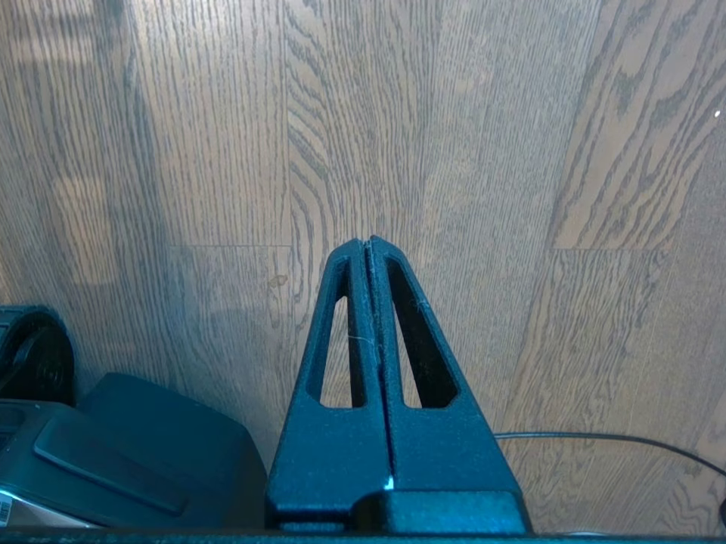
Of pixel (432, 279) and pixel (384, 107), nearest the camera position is pixel (384, 107).
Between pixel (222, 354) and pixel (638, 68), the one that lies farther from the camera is pixel (222, 354).
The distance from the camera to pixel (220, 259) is 0.482 metres.
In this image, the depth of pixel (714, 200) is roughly 0.475 metres.
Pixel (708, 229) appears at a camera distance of 0.488 metres.
